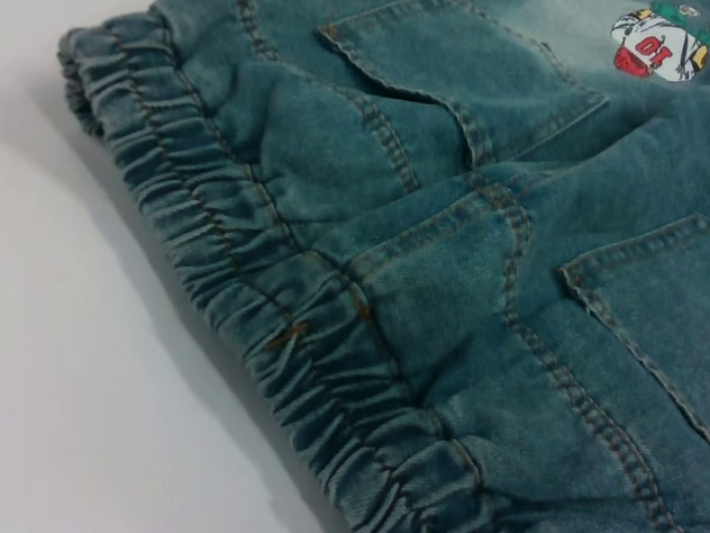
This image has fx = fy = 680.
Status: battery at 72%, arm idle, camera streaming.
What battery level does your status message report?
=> The battery is at 72%.
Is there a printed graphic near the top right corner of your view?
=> Yes, there is.
Please compute the straight-line distance between pixel (392,26) and the waist at (221,255).
=> Just about 166 mm.
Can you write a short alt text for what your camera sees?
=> Blue garment with a gathered elastic waistband and back pockets lying on a pale surface.
What distance is there between pixel (130,18) and pixel (116,310)?
=> The distance is about 118 mm.
Along the optical axis, what's the offset from pixel (357,493) to pixel (392,26)?
=> 129 mm farther.
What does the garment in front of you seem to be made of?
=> Blue denim
